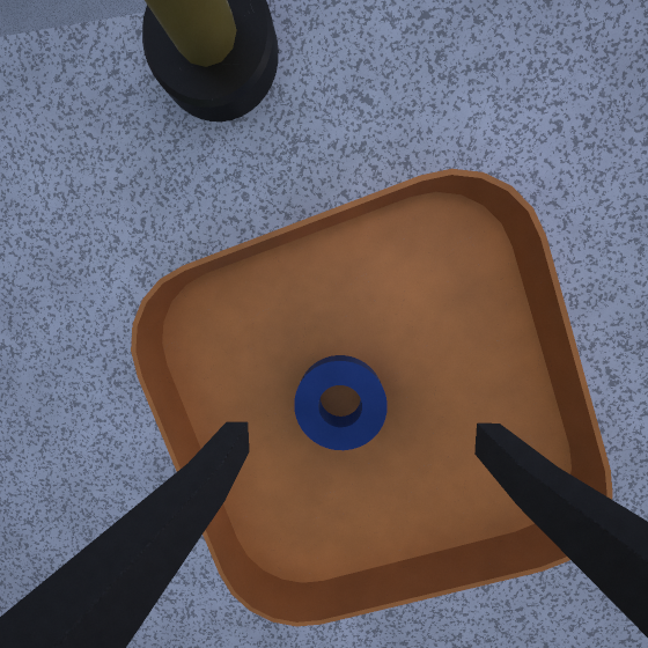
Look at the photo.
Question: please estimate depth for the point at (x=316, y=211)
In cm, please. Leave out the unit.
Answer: 21.7

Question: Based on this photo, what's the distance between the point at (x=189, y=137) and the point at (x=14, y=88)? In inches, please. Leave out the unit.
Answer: 5.6

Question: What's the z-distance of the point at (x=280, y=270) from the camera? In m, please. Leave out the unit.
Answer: 0.220

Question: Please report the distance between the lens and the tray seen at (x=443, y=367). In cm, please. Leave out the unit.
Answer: 22.1

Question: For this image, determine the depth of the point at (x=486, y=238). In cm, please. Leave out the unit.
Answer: 20.9

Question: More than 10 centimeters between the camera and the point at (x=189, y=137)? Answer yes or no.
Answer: yes

